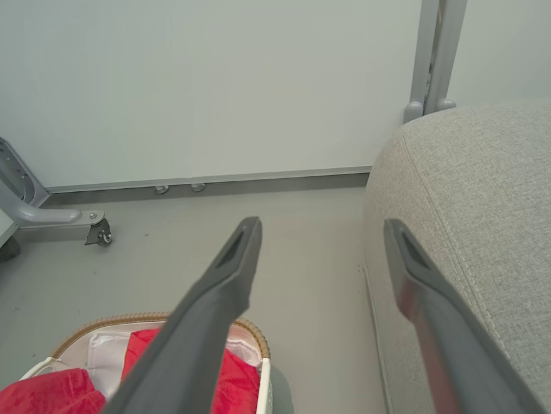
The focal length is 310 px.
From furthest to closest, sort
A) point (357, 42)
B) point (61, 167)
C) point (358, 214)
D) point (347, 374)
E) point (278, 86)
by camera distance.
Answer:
1. point (61, 167)
2. point (358, 214)
3. point (278, 86)
4. point (357, 42)
5. point (347, 374)

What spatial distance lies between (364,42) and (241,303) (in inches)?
25.89

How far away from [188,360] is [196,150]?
800 millimetres

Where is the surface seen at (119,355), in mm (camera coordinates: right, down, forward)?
(-236, 225, 475)

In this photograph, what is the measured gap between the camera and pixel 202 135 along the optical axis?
79.2 cm

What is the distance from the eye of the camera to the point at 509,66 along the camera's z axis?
59.6 cm

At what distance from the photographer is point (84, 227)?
87.2 cm

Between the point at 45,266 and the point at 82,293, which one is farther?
the point at 45,266

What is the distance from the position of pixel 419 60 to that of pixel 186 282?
695mm

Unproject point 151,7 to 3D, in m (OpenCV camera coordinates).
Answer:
(-0.233, -0.376, 0.622)

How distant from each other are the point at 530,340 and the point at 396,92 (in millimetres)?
614

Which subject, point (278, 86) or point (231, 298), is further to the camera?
point (278, 86)

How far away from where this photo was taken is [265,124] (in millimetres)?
752

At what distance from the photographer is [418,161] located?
33.3 centimetres

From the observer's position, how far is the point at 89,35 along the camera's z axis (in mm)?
669

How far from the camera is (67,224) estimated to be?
83.7 centimetres

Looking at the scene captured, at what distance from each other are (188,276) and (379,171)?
20.16 inches

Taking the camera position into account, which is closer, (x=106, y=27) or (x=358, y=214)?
(x=106, y=27)

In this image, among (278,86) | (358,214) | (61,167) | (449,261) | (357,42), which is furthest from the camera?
(61,167)

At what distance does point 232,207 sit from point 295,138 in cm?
27.8

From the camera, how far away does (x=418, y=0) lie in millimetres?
553

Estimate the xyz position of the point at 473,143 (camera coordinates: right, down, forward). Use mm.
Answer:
(208, -68, 306)

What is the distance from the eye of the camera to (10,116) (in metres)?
0.821
